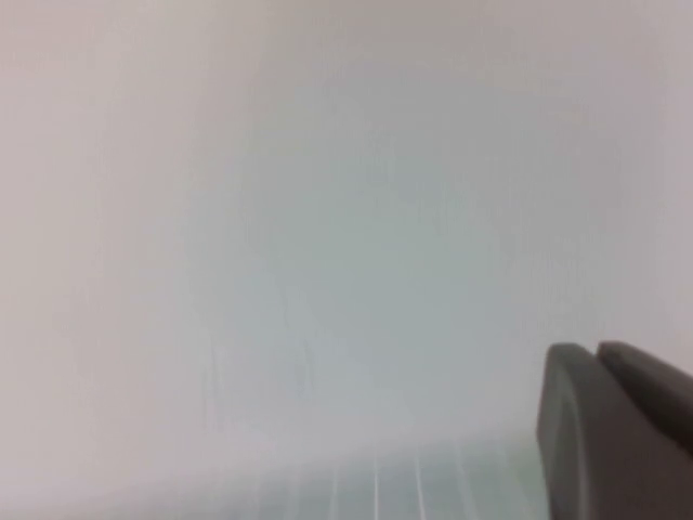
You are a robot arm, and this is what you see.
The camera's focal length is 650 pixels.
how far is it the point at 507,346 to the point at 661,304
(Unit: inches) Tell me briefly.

Best guess: 4.9 in.

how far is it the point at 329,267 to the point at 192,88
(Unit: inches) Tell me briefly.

Best guess: 7.4 in.

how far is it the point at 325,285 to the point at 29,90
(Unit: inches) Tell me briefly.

Best guess: 11.9 in.

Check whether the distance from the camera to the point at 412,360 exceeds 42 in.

no

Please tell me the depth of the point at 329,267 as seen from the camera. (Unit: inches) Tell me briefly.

Depth: 22.5 in.

